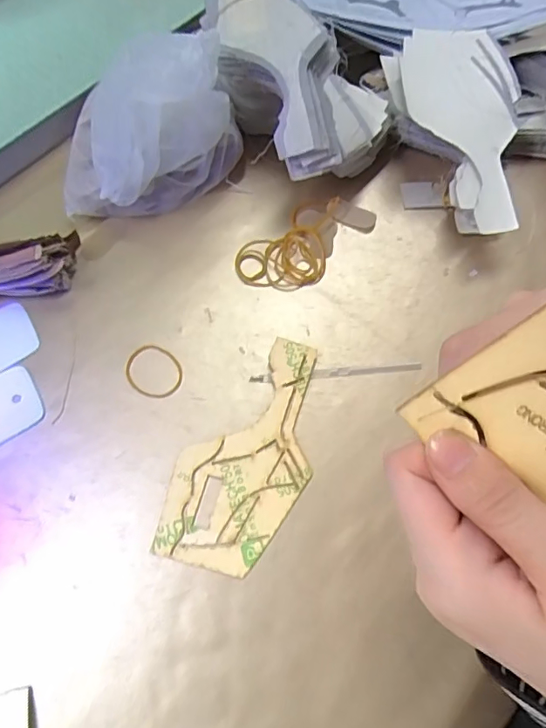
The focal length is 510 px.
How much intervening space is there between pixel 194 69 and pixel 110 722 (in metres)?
0.40

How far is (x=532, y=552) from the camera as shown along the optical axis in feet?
0.47

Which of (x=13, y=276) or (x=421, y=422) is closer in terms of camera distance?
(x=421, y=422)

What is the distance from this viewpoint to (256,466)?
0.35 meters

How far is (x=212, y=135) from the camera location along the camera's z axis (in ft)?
1.33

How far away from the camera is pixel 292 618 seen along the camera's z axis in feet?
1.04

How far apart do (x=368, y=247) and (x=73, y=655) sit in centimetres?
35.6

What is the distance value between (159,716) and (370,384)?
24.8 cm

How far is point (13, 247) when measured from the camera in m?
0.40

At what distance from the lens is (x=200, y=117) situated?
391mm

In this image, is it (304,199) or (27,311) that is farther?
(304,199)

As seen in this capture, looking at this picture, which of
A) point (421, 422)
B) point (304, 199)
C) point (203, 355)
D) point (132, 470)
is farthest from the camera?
point (304, 199)

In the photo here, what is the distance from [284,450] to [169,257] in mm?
191

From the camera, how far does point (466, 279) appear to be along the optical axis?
1.351 ft

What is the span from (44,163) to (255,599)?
40.6cm

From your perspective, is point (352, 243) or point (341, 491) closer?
point (341, 491)

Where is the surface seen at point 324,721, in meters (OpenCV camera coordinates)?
(0.030, 0.205, 0.293)

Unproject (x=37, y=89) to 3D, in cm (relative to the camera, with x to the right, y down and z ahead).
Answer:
(-21.9, -25.5, 47.5)

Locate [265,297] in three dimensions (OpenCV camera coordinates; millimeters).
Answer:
(-6, -53, 408)

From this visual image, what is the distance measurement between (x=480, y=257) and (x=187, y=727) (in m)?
0.39

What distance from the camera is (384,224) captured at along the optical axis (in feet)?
1.40

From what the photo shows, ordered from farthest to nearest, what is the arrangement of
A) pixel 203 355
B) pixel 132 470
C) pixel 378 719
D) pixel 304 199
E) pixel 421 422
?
pixel 304 199 > pixel 203 355 > pixel 132 470 > pixel 378 719 > pixel 421 422

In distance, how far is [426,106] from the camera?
407 millimetres
